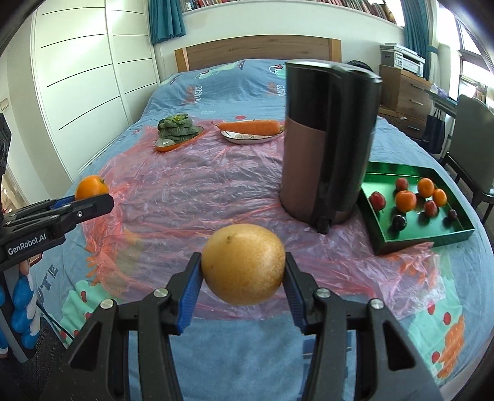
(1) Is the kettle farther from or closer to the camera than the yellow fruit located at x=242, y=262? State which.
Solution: farther
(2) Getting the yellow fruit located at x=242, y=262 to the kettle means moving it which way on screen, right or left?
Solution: right
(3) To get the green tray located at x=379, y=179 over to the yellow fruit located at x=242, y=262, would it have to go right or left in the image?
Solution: left
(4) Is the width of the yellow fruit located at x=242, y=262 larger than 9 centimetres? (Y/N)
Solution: N
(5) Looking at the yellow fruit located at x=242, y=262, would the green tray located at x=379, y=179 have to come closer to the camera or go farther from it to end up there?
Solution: closer
